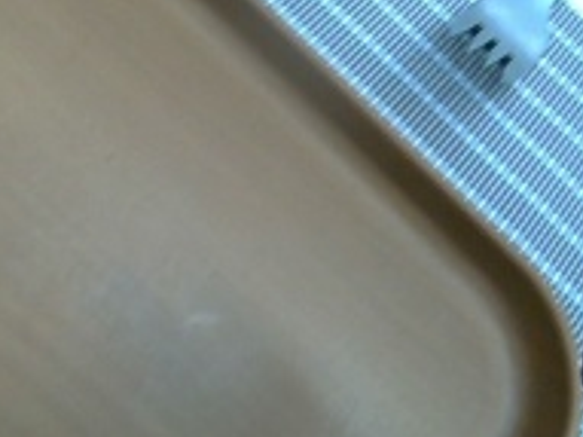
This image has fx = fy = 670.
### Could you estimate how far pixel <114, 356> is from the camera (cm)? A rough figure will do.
13 cm

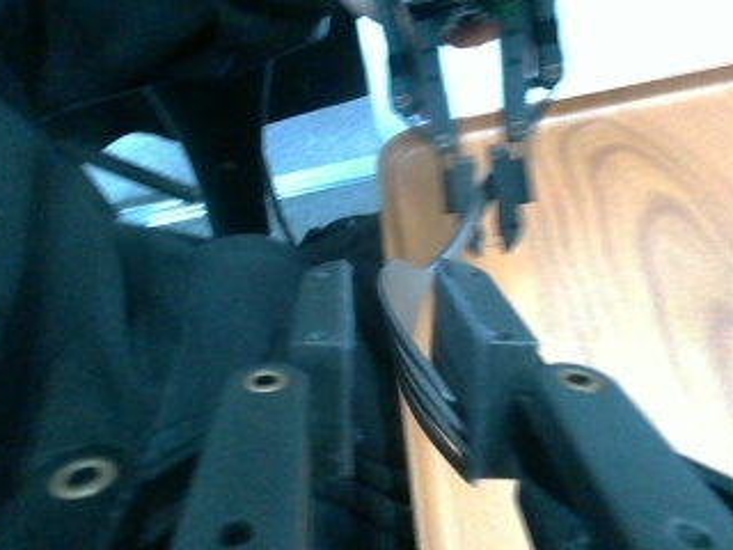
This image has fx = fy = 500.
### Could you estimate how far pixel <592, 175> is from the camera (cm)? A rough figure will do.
29 cm

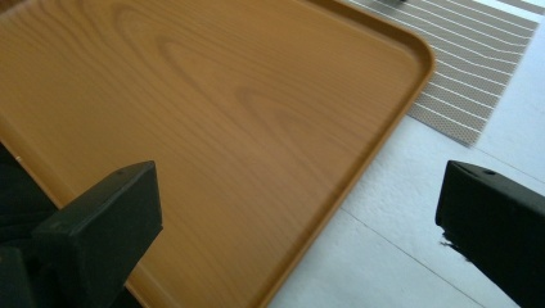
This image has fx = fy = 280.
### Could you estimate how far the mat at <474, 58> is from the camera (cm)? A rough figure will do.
23 cm

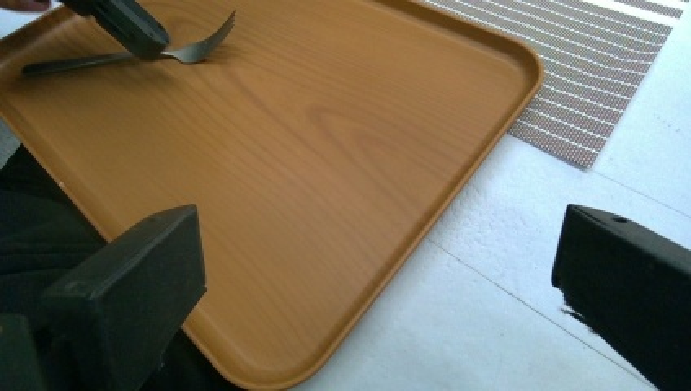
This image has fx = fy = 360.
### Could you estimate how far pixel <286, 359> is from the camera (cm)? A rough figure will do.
16 cm

